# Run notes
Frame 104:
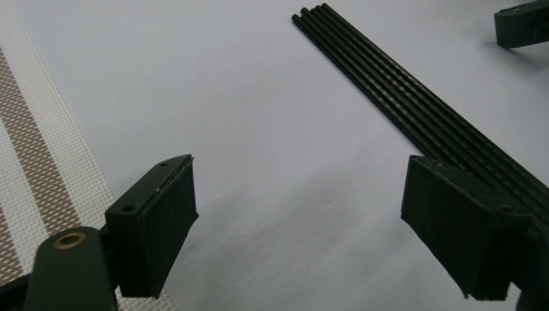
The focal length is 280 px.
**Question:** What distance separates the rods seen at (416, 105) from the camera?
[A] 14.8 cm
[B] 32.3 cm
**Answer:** [A]

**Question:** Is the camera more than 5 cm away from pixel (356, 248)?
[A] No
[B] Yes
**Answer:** [B]

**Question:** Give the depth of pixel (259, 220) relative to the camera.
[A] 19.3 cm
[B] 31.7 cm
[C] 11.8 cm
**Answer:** [C]

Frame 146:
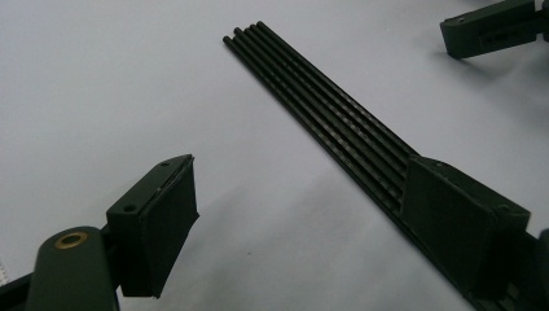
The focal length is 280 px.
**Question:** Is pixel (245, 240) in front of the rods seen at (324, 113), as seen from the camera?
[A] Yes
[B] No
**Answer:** [A]

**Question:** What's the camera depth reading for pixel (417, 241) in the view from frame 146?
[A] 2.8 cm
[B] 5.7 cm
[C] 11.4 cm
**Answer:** [C]

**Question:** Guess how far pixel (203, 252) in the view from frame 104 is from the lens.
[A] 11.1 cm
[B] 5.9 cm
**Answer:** [A]

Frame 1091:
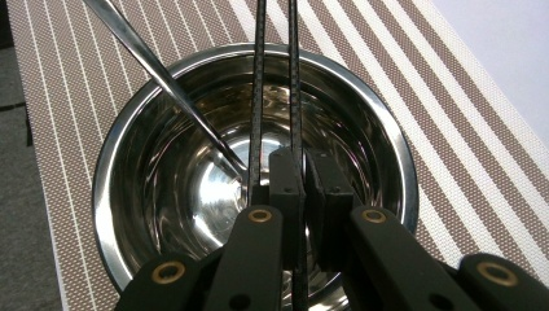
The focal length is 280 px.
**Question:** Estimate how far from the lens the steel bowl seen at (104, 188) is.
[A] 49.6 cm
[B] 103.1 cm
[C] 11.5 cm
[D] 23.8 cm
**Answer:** [C]

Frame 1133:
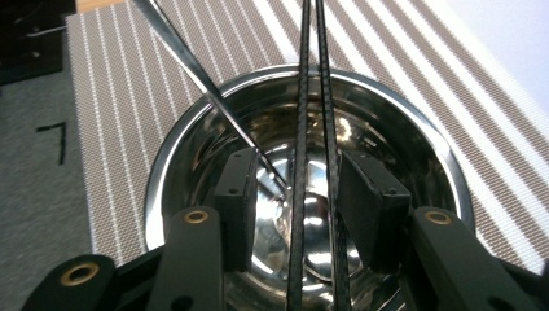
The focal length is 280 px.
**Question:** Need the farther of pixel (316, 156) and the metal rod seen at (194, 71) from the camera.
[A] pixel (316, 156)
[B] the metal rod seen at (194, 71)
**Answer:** [A]

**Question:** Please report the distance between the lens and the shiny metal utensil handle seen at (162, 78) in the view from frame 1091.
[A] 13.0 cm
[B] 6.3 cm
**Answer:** [A]

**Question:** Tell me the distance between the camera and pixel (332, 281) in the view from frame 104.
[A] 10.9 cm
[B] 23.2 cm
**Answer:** [A]

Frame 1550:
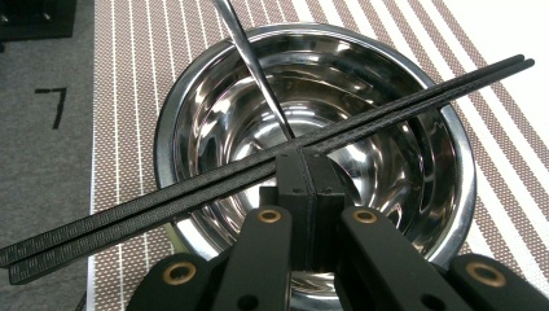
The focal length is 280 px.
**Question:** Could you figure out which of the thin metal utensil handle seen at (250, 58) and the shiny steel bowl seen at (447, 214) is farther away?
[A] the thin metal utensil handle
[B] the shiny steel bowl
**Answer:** [A]

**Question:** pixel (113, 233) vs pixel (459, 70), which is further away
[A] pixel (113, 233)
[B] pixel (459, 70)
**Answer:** [B]

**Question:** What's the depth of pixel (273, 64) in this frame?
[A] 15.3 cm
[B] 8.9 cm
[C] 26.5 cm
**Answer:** [A]

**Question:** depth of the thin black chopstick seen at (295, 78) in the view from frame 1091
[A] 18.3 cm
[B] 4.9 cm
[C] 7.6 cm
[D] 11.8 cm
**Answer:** [D]

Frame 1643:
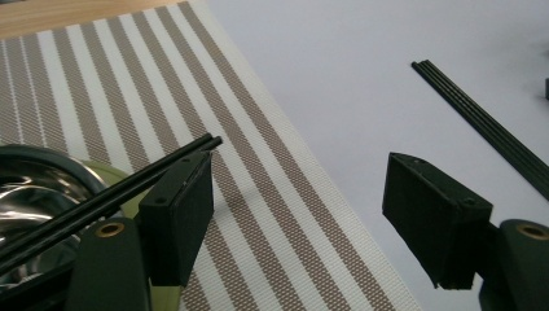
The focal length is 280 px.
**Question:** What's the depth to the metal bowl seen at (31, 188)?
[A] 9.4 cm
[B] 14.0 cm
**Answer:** [B]

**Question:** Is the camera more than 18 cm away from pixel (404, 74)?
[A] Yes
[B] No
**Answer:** [A]

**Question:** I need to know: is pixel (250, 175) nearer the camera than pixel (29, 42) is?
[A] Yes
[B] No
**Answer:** [A]

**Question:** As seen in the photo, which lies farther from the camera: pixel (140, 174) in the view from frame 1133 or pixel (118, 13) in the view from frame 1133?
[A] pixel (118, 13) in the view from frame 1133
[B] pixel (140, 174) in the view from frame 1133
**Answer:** [A]

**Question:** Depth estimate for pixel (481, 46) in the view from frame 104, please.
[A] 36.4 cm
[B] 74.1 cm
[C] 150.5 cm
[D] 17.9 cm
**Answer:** [D]

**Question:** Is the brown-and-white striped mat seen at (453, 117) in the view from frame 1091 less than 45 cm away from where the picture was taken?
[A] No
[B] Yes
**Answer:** [B]

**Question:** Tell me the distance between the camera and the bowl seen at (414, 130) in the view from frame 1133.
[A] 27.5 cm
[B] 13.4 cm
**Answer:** [B]

